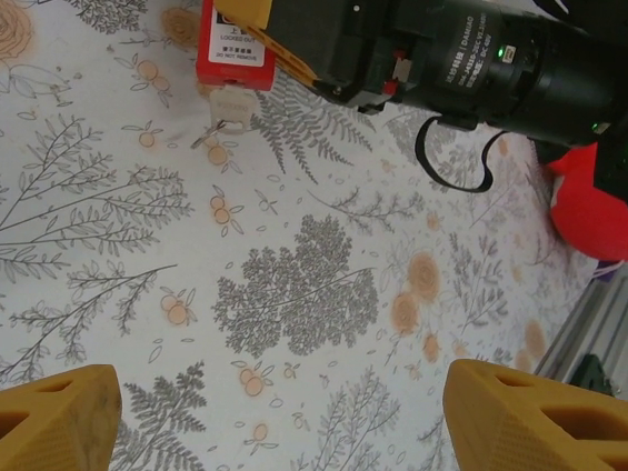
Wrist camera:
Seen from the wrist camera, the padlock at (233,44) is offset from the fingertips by 0.023m to the left.
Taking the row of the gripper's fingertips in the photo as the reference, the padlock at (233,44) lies above it.
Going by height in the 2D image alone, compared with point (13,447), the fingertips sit higher.
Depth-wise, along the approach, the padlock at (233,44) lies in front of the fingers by 0.160m.
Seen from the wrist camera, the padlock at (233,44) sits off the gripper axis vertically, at 0.059m up.
